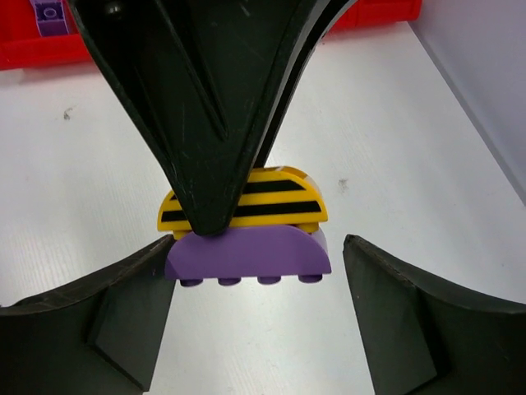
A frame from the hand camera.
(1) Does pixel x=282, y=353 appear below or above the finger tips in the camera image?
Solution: Below
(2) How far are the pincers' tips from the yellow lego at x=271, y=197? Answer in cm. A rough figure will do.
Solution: Roughly 4 centimetres
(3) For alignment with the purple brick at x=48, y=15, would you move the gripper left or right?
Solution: Left
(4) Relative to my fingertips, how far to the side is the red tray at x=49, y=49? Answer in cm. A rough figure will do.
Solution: 25 centimetres left
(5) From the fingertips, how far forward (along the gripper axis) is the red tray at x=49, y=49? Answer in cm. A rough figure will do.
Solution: Roughly 29 centimetres
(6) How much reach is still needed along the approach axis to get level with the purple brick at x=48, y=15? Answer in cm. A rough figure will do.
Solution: Roughly 34 centimetres
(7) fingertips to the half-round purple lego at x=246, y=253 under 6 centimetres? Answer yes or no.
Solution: Yes
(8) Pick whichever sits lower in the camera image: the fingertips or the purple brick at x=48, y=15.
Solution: The fingertips
